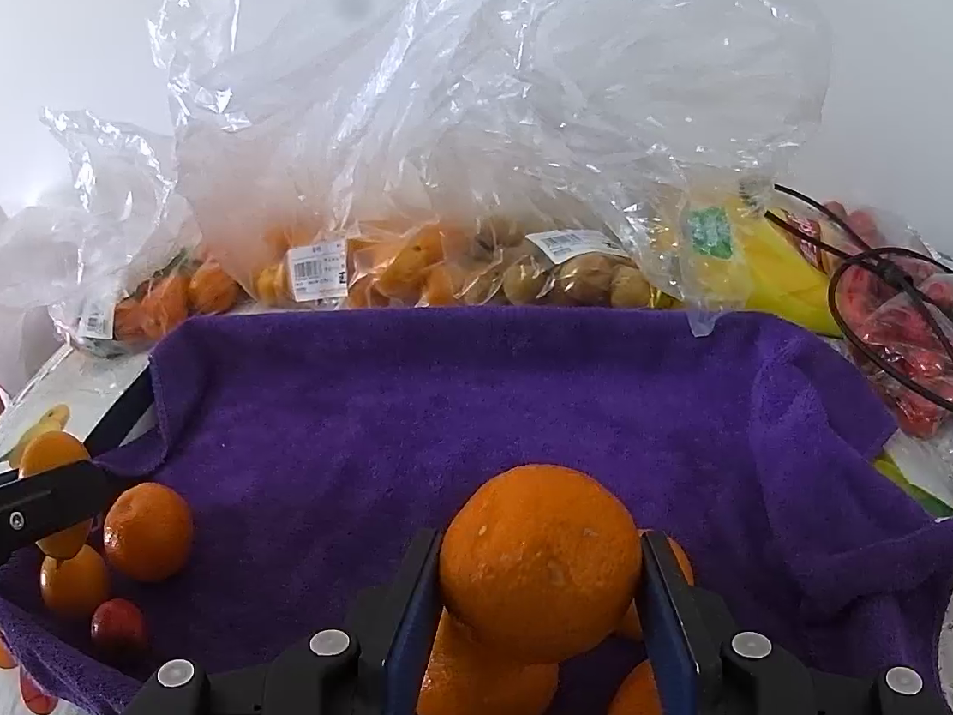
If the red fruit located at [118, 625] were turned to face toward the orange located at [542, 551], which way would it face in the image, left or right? right
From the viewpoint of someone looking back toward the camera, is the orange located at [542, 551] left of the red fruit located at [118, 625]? yes
